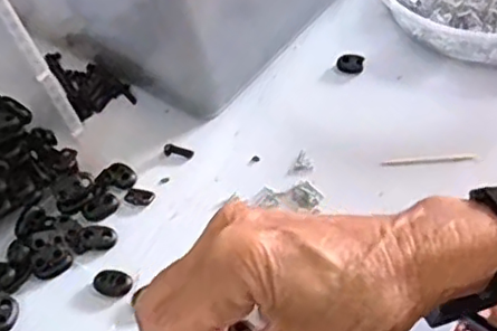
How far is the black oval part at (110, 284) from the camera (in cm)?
38.6
